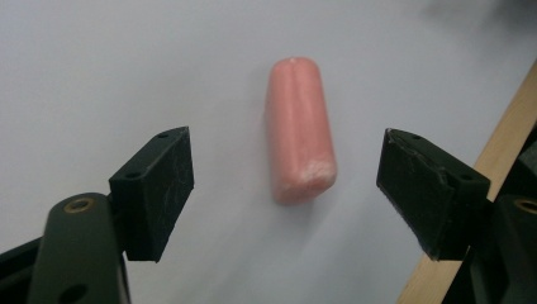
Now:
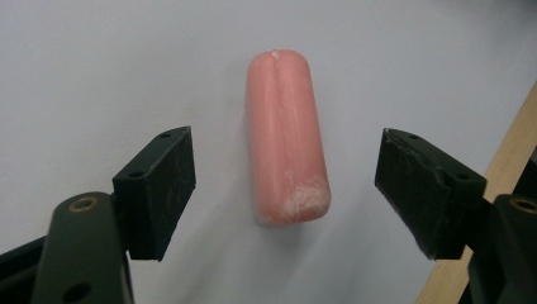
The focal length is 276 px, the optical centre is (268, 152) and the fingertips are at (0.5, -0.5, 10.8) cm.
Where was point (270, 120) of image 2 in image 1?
[289, 110]
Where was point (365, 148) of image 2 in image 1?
[368, 144]
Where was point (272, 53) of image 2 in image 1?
[291, 60]
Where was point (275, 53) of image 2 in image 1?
[293, 60]
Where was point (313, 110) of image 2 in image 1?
[323, 104]
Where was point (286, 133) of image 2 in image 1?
[302, 120]
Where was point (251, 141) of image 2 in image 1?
[272, 127]
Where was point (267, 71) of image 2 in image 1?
[286, 73]
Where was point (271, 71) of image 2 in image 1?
[289, 73]
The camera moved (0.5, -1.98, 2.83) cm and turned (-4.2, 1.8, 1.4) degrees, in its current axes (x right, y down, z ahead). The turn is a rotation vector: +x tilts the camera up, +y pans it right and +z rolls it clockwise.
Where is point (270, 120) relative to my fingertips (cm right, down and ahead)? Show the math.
Same point in image 1: (289, 110)
Lens distortion: small
Corrected for the turn = (289, 110) rotated by (4.2, -1.8, -1.4) degrees = (279, 89)
Parallax in y = 89 - 120 = -31 px
Pixels from centre = 89 - 152 = -63 px
Depth = (focal length · move down - pixels from centre · move ahead) / parallax = (276 · (-1.98) - (-63) · 2.83) / (-31) = (-546.48 - (-178.29)) / (-31) = -368.19 / (-31) = 11.9 cm
Right of the camera = (x - centre x) · depth / focal length = (270 - 268) · 11.9 / 276 = 0.1 cm
Down from the camera = (y - centre y) · depth / focal length = (120 - 152) · 11.9 / 276 = -1.4 cm
Offset = (right, down, depth) - fingertips = (0.1, -1.4, 11.9) - (0.5, -0.5, 10.8) = (-0.4, -0.9, 1.1) cm
Would closing now pinch that exact spot? maybe
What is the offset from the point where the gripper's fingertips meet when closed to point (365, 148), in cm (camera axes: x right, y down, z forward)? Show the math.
Same point in image 1: (368, 144)
Lens distortion: small
Corrected for the turn = (368, 144) rotated by (4.2, -1.8, -1.4) degrees = (358, 122)
Parallax in y = 122 - 148 = -26 px
Pixels from centre = 122 - 152 = -30 px
Depth = (focal length · move down - pixels from centre · move ahead) / parallax = (276 · (-1.98) - (-30) · 2.83) / (-26) = (-546.48 - (-84.9)) / (-26) = -461.58 / (-26) = 17.8 cm
Right of the camera = (x - centre x) · depth / focal length = (365 - 268) · 17.8 / 276 = 6.3 cm
Down from the camera = (y - centre y) · depth / focal length = (148 - 152) · 17.8 / 276 = -0.3 cm
Offset = (right, down, depth) - fingertips = (6.3, -0.3, 17.8) - (0.5, -0.5, 10.8) = (5.8, 0.2, 7.0) cm
Would closing now pinch that exact spot? no
